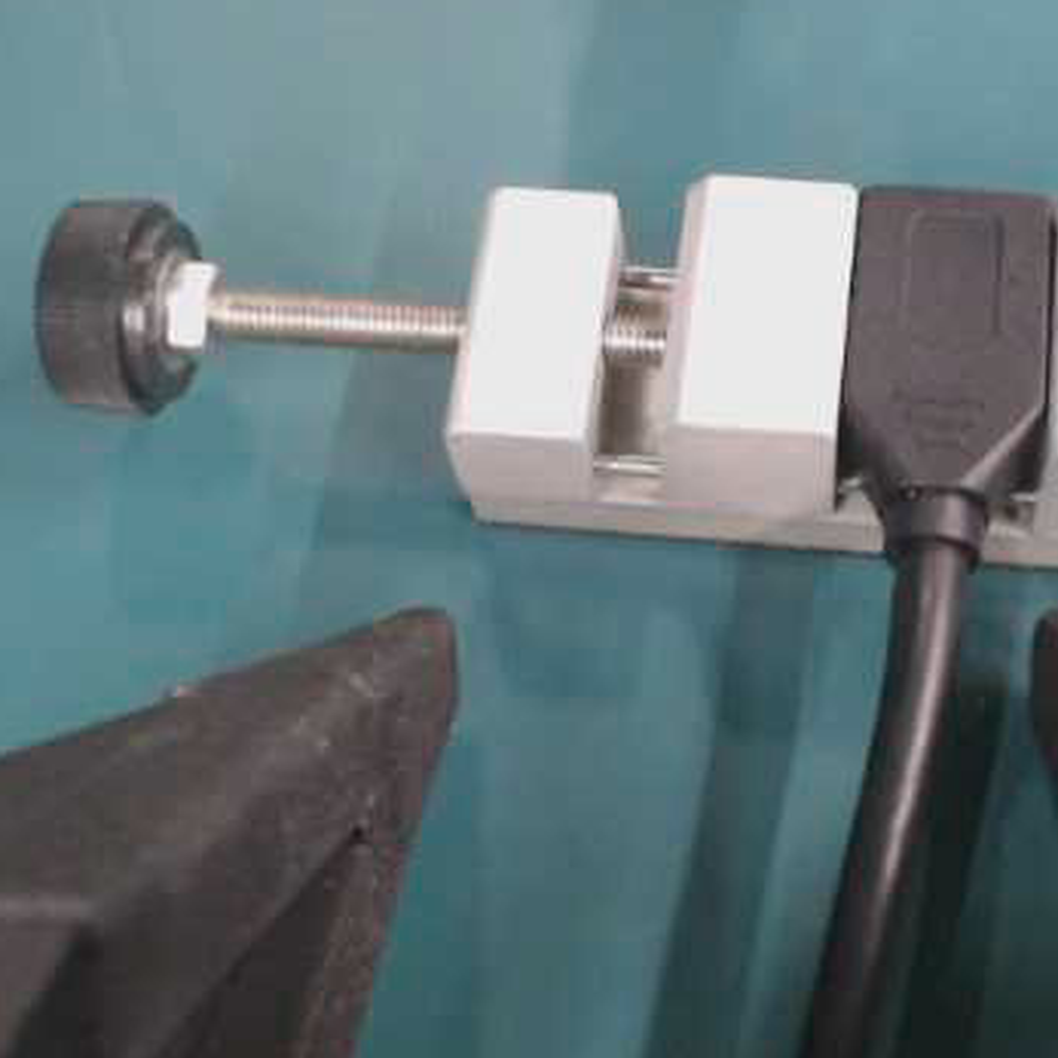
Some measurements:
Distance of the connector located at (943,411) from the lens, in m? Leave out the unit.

0.154

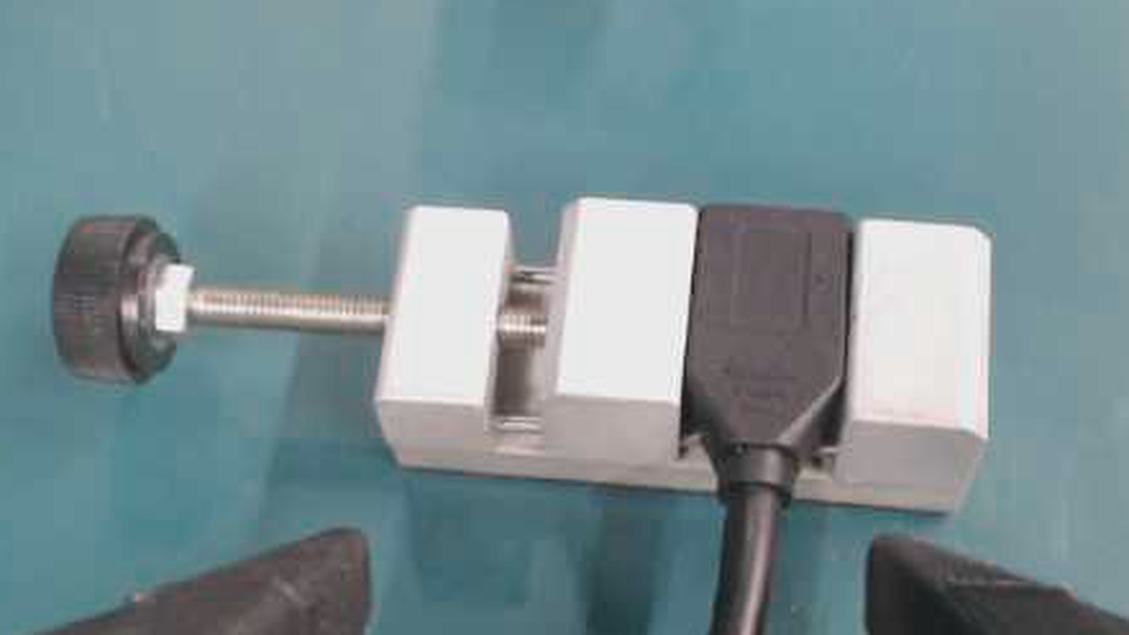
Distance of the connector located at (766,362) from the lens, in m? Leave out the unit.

0.167

